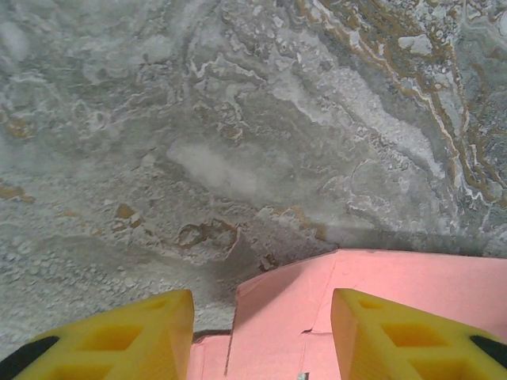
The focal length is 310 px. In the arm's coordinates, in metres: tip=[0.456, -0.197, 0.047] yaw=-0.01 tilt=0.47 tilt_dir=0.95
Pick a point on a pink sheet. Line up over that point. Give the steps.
Pink sheet: pixel (280, 340)
Spot straight below the gripper: (242, 278)
Error right in the picture ≈ 0.015 m
Error up in the picture ≈ -0.028 m
Picture right, in the arm's axes = (cos(yaw), sin(yaw)) = (cos(-0.01), sin(-0.01)) = (1.000, -0.010)
Picture up, in the arm's axes = (-sin(yaw), cos(yaw)) = (0.010, 1.000)
Move = error right * picture right + error up * picture up = 0.015 * (1.000, -0.010) + (-0.028) * (0.010, 1.000) = (0.015, -0.028) m
New position = tip + move = (0.456, -0.197) + (0.015, -0.028) = (0.471, -0.225) m
Distance to move = sqrt(0.015^2 + (-0.028)^2) = 0.032 m
Lined up already (within 0.02 m)? 0.032 >= 0.02, so no
